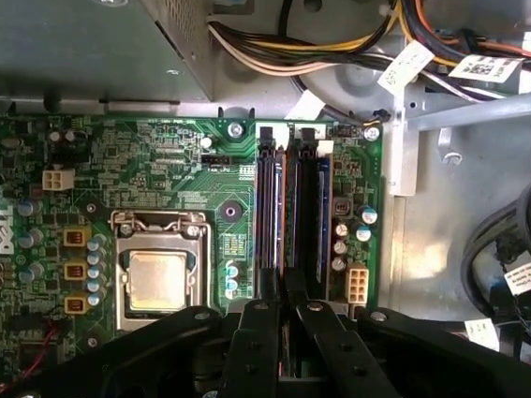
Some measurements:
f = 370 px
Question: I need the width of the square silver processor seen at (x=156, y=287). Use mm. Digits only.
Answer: 30

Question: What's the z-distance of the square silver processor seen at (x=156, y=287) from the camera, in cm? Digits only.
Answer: 19.7

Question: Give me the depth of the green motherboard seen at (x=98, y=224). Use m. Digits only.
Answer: 0.198

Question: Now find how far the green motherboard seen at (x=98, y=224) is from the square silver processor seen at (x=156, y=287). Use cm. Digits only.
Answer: 4.6

